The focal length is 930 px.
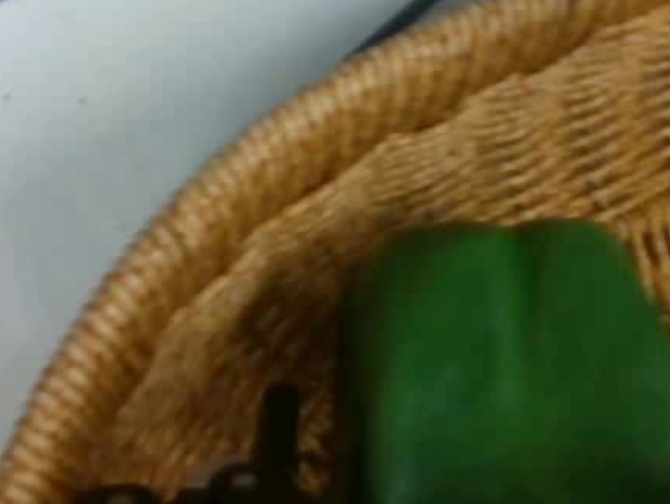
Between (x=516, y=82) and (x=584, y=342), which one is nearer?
(x=584, y=342)

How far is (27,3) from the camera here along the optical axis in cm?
24.0

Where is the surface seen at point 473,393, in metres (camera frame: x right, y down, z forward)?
(0.024, 0.024, 0.159)

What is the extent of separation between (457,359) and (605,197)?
0.09 m

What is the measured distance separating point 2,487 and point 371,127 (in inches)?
3.47

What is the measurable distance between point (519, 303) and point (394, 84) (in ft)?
0.15

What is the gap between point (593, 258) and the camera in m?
0.17

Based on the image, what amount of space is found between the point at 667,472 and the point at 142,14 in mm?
168

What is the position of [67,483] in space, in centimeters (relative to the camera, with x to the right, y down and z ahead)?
(-4.6, 4.0, 16.3)

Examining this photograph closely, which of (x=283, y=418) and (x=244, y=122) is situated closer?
(x=283, y=418)

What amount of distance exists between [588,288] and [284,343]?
70 mm

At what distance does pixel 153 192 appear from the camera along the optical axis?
0.784 feet

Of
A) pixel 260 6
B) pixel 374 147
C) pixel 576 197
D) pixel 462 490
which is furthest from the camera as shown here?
pixel 260 6

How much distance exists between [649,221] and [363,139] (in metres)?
0.09

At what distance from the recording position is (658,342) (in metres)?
0.16

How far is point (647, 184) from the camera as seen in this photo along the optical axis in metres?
0.23

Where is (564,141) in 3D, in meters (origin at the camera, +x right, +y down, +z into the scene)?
(0.054, -0.026, 0.219)

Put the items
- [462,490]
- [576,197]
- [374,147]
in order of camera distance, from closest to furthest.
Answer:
[462,490], [374,147], [576,197]

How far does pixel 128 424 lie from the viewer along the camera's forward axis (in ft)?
0.59

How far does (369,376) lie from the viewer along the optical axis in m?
0.16

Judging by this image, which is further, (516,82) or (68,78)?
(68,78)

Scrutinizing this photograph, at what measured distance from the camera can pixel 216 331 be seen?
19.0 centimetres

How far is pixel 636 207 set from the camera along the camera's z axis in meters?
0.23
